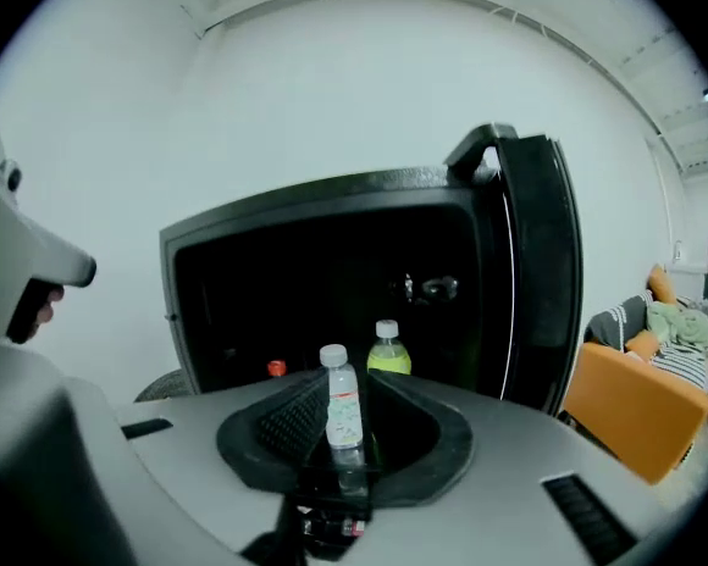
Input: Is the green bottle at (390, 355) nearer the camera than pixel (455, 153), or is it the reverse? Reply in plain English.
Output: Comparing how far the green bottle at (390, 355) and pixel (455, 153) are from the camera, the nearer is pixel (455, 153).
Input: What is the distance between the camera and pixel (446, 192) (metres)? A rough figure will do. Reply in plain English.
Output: Seen from the camera, pixel (446, 192) lies at a depth of 0.13 metres.
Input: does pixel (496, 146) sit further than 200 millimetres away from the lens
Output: no
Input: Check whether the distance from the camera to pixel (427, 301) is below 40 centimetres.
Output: yes
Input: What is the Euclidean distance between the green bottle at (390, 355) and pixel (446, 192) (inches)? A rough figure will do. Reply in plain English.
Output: Pixel (446, 192) lies at a distance from the green bottle at (390, 355) of about 8 inches.
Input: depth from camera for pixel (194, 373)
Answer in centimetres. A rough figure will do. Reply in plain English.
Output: Along the camera's viewing axis, pixel (194, 373) is 17 centimetres out.
